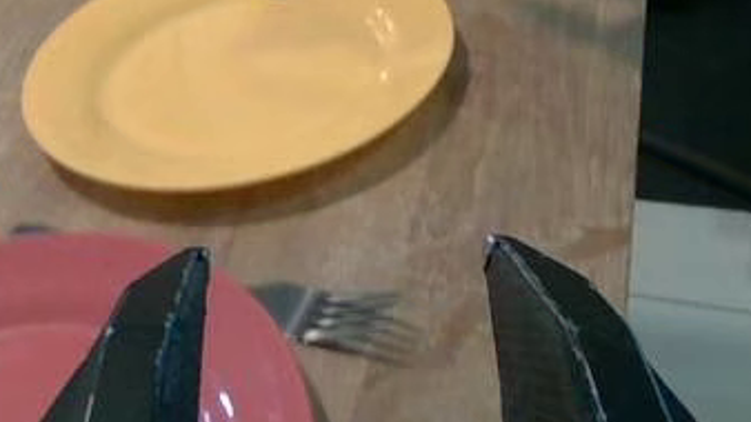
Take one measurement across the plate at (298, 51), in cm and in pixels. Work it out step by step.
True span ≈ 21.9 cm
Opposite edges: (23, 113), (450, 18)
Span in pixels = √((450 − 23)² + (113 − 18)²) = 437 px
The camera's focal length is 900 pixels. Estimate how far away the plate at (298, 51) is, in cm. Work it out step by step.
Distance from the camera = focal length × true span ÷ span in pixels = 900 × 21.9 ÷ 437 = 45.1 cm
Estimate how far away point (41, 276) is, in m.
0.355
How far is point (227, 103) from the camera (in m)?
0.446
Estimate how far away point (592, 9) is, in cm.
46.7
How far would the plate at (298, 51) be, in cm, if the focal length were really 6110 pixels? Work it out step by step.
Distance from the camera = focal length × true span ÷ span in pixels = 6110 × 21.9 ÷ 437 = 306.2 cm
